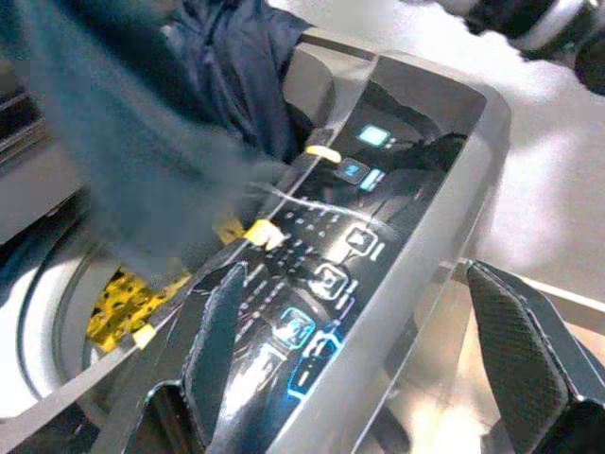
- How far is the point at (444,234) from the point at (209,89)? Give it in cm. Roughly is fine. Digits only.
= 33
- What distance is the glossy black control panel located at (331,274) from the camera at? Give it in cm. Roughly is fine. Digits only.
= 21
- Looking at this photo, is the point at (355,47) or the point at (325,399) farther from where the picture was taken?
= point at (355,47)
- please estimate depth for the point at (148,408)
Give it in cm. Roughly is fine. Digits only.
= 6
